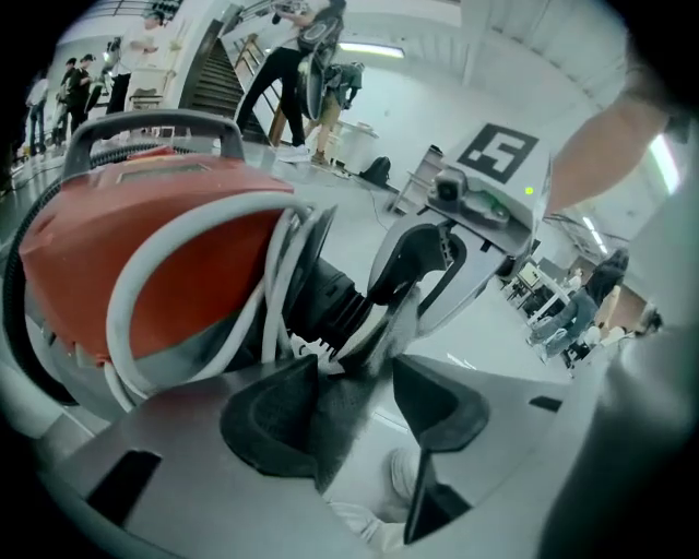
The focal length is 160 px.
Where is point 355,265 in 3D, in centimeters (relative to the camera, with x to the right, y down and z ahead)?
(2.1, -6.5, 90.3)

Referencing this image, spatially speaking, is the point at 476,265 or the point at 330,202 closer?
the point at 476,265

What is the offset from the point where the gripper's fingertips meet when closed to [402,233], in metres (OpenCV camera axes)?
(0.041, -0.096, 0.041)

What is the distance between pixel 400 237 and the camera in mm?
150

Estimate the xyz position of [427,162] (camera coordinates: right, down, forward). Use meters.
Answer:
(1.226, -1.874, 2.206)

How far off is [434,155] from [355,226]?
214.3cm

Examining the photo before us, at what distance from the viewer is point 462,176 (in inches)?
4.18

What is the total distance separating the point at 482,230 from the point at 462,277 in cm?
4.3

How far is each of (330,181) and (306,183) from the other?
1.179ft

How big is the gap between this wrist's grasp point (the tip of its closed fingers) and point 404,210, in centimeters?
300.8

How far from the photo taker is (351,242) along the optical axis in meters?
1.082

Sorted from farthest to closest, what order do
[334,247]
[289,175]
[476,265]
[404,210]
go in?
[404,210], [334,247], [289,175], [476,265]

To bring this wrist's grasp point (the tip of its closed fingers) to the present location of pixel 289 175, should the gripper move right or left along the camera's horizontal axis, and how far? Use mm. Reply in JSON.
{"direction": "left", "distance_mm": 330}

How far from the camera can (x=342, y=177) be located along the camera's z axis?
4.658ft

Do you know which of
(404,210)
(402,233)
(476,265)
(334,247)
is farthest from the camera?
(404,210)

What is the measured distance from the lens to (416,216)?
15.1cm

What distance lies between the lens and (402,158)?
93.79 inches

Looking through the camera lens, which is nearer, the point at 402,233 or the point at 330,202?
the point at 402,233

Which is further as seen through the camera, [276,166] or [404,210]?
[404,210]

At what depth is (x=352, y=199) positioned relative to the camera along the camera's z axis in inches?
47.31

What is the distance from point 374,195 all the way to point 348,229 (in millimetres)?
678

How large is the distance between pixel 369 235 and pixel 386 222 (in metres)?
0.697

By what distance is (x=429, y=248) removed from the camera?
0.506 feet

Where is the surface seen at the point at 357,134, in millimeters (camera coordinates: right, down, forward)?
(95, -2294, 2150)

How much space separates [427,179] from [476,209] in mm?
2960

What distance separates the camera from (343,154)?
2610 millimetres
